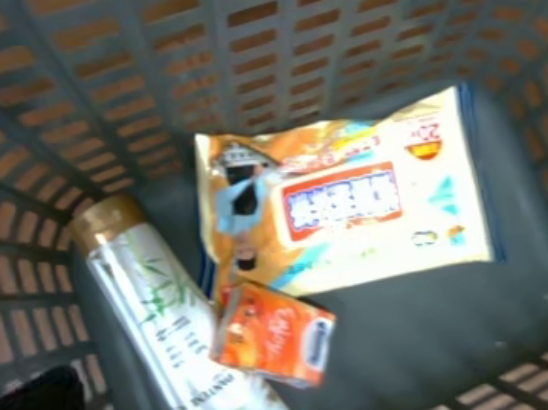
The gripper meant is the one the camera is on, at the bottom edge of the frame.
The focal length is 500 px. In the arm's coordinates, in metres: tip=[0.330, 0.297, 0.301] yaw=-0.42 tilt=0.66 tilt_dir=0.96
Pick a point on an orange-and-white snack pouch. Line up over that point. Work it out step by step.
Orange-and-white snack pouch: pixel (345, 195)
Going straight down, the gripper lands at: (254, 337)
Offset right in the picture ~ 0.061 m
Offset up in the picture ~ 0.098 m
Picture right, in the arm's axes = (cos(yaw), sin(yaw)) = (cos(-0.42), sin(-0.42)) = (0.913, -0.408)
Picture up, in the arm's axes = (-sin(yaw), cos(yaw)) = (0.408, 0.913)
Move = offset right * picture right + offset up * picture up = 0.061 * (0.913, -0.408) + 0.098 * (0.408, 0.913) = (0.096, 0.065) m
Goal = tip + move = (0.330, 0.297) + (0.096, 0.065) = (0.426, 0.362) m
Length of the move = sqrt(0.096**2 + 0.065**2) = 0.116 m
Lined up before moving (within 0.02 m)? 0.116 >= 0.02, so no
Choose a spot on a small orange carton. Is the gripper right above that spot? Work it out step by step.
Small orange carton: pixel (275, 333)
Going straight down, the gripper lands at: (254, 337)
Offset right in the picture ~ 0.013 m
Offset up in the picture ~ 0.003 m
Picture right, in the arm's axes = (cos(yaw), sin(yaw)) = (cos(-0.42), sin(-0.42)) = (0.913, -0.408)
Picture up, in the arm's axes = (-sin(yaw), cos(yaw)) = (0.408, 0.913)
Move = offset right * picture right + offset up * picture up = 0.013 * (0.913, -0.408) + 0.003 * (0.408, 0.913) = (0.013, -0.003) m
Goal = tip + move = (0.330, 0.297) + (0.013, -0.003) = (0.343, 0.294) m
Length of the move = sqrt(0.013**2 + (-0.003)**2) = 0.013 m
Lined up (within 0.02 m)? 0.013 < 0.02, so yes
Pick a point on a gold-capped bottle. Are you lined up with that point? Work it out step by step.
Gold-capped bottle: pixel (179, 357)
Going straight down, the gripper lands at: (254, 337)
Offset right in the picture ~ -0.049 m
Offset up in the picture ~ -0.013 m
Picture right, in the arm's axes = (cos(yaw), sin(yaw)) = (cos(-0.42), sin(-0.42)) = (0.913, -0.408)
Picture up, in the arm's axes = (-sin(yaw), cos(yaw)) = (0.408, 0.913)
Move = offset right * picture right + offset up * picture up = -0.049 * (0.913, -0.408) + (-0.013) * (0.408, 0.913) = (-0.050, 0.008) m
Goal = tip + move = (0.330, 0.297) + (-0.050, 0.008) = (0.280, 0.305) m
Length of the move = sqrt((-0.050)**2 + 0.008**2) = 0.051 m
Lined up (within 0.02 m)? 0.051 >= 0.02, so no
